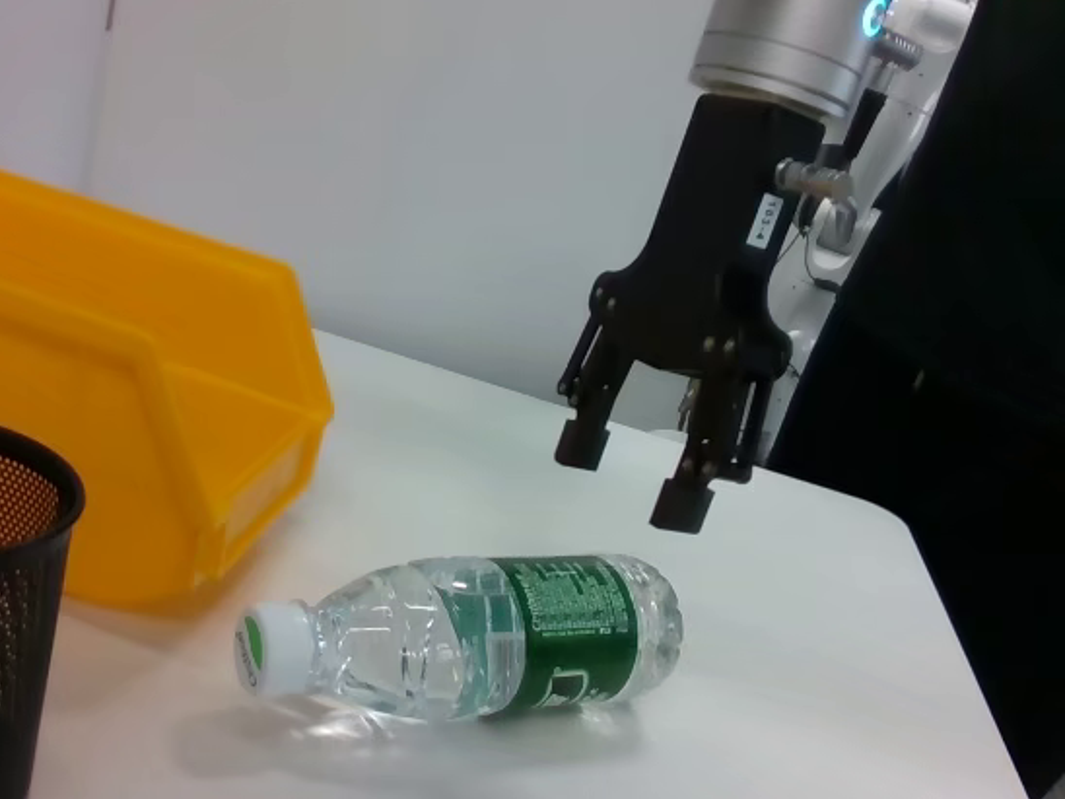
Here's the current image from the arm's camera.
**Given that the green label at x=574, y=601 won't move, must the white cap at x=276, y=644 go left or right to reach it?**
right

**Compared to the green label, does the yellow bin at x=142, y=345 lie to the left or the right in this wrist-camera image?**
left

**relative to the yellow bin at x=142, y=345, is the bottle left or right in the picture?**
right

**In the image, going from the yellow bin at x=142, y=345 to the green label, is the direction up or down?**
down

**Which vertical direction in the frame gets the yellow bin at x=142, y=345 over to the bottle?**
down

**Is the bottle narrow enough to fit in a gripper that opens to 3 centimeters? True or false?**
false

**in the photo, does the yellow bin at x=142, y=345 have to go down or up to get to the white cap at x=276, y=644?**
down

